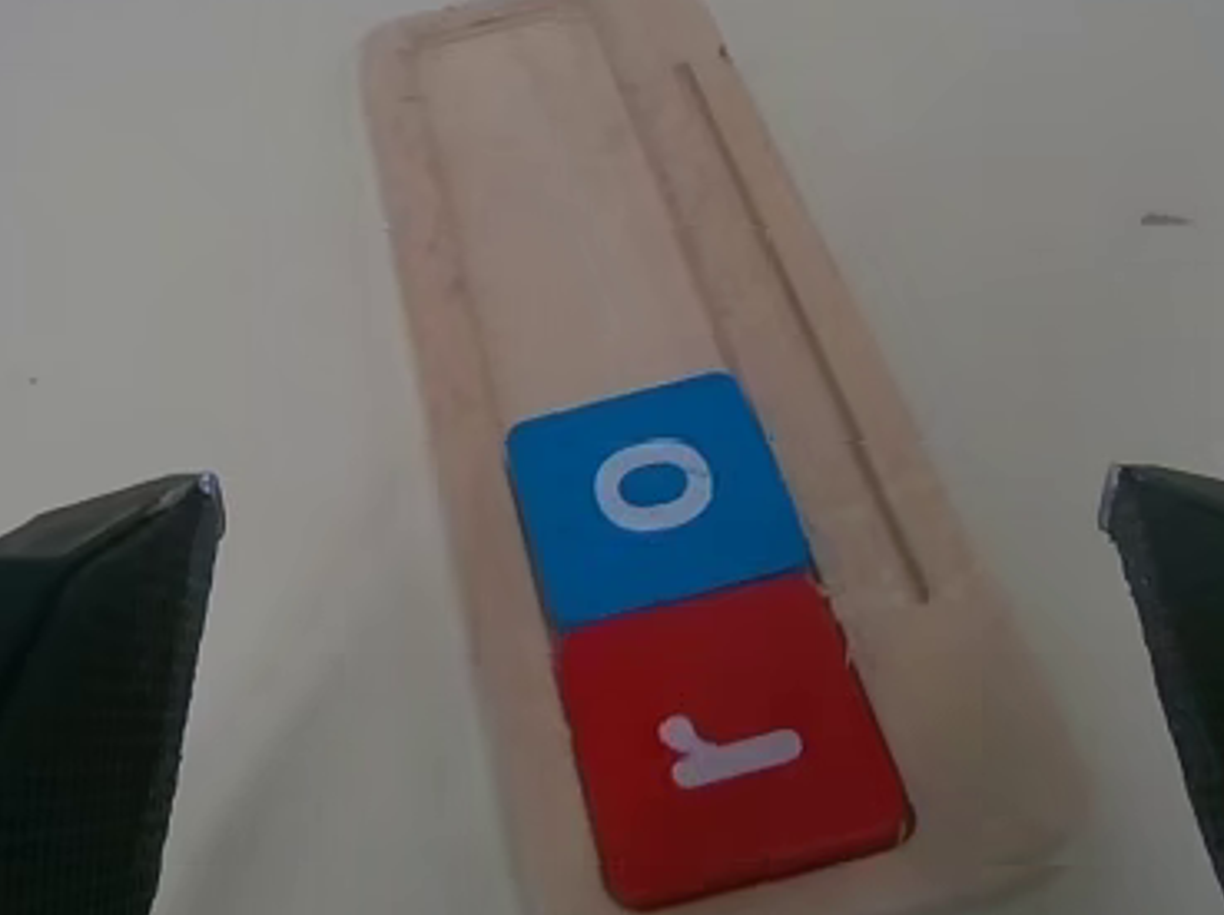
- Which would leave more of the scene visible when the robot holds it up to its camera, the wooden tray seen at (605, 237) or the red tile seen at (731, 754)?
= the red tile
- Would someone be mistaken to describe the wooden tray seen at (605, 237) as smaller than the red tile seen at (731, 754)?
= yes
